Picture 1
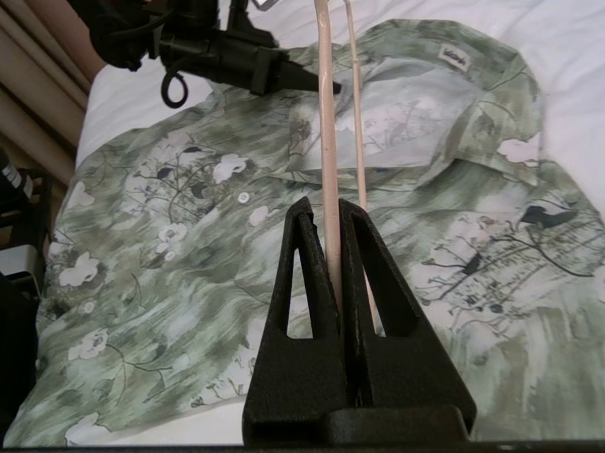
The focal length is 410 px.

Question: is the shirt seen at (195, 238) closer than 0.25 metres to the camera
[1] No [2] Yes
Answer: 1

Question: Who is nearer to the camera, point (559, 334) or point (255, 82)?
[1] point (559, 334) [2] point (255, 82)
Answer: 1

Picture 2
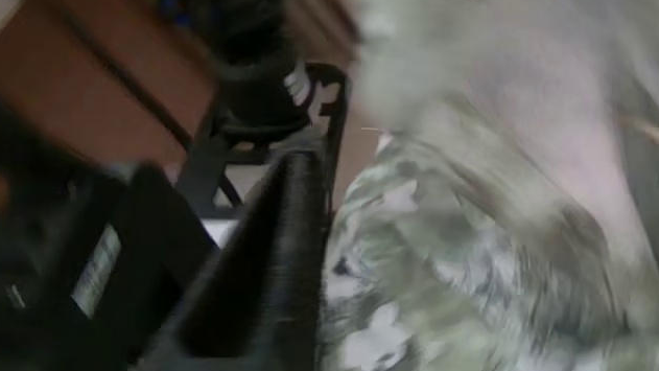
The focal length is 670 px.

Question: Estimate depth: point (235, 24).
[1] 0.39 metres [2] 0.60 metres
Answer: 2

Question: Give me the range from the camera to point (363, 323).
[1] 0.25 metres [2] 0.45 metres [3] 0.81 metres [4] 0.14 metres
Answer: 2

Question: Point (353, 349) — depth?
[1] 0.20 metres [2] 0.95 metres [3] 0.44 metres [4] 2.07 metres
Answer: 3

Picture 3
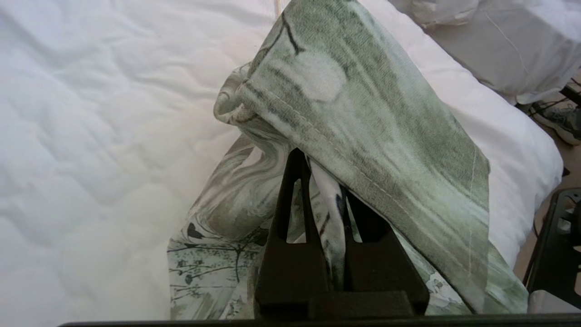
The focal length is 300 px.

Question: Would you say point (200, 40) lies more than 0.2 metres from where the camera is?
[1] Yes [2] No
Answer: 1

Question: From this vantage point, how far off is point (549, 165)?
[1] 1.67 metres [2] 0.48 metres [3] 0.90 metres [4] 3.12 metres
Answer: 2

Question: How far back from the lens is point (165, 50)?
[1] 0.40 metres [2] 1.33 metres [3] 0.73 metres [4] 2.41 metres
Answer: 1

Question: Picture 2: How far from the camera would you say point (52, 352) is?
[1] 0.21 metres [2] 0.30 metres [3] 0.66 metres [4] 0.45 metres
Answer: 2

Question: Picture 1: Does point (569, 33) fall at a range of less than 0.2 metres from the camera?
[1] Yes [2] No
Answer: 2

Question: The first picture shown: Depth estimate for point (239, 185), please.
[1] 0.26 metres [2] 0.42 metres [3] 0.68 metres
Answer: 2

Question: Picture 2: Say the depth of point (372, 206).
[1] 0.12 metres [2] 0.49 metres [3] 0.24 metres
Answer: 2

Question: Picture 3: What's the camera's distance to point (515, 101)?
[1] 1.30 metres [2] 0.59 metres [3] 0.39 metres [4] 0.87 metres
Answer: 4

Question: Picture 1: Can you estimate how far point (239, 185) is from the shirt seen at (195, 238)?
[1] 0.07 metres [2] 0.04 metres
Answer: 1

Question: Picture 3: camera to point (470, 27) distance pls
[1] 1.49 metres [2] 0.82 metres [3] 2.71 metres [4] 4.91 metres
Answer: 2

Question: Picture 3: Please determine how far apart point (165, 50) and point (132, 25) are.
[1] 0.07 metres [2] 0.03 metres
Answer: 1

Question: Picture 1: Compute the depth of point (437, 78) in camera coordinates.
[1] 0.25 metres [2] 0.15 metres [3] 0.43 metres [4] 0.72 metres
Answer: 3

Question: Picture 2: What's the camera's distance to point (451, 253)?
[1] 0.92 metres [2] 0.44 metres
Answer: 2

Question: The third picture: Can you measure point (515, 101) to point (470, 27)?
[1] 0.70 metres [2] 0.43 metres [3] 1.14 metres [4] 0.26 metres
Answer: 4

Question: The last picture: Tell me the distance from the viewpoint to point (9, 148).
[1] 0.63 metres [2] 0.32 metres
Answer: 2

